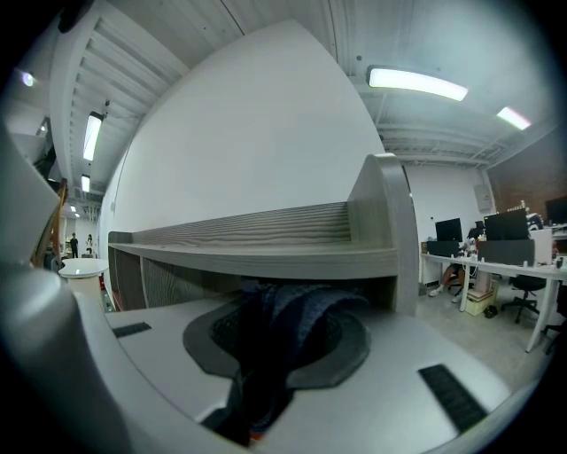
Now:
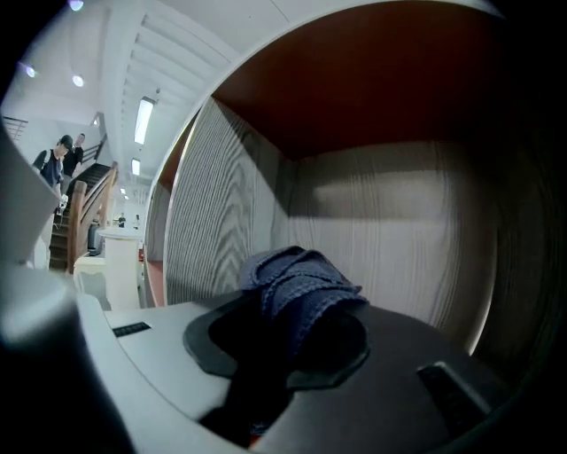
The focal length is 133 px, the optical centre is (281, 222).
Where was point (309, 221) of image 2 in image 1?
hidden
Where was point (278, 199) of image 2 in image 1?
[206, 288]
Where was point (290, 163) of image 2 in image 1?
hidden
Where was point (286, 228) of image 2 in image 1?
hidden
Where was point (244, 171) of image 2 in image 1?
[179, 289]
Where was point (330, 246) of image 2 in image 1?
hidden
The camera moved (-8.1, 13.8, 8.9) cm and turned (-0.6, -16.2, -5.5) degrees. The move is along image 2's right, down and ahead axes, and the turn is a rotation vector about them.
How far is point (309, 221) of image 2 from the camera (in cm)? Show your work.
In image 1: hidden, so can't triangulate
Estimated depth ≈ 16.5 cm
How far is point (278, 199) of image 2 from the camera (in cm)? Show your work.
In image 1: (206, 288)
Lens distortion: too large to triangulate
Estimated depth ≈ 16.3 cm
